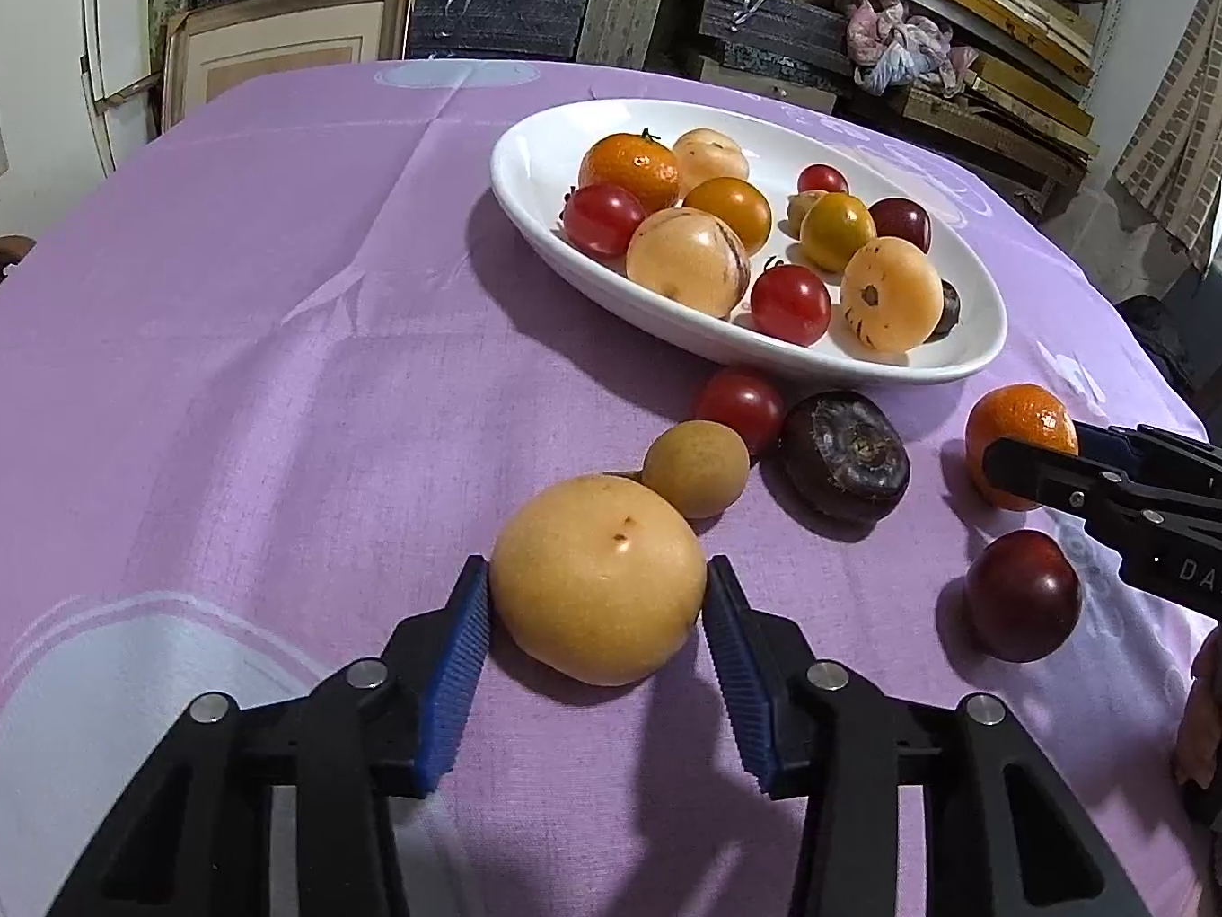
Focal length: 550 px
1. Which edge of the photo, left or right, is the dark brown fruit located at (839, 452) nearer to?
right
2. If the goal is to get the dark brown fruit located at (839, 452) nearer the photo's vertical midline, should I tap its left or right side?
right
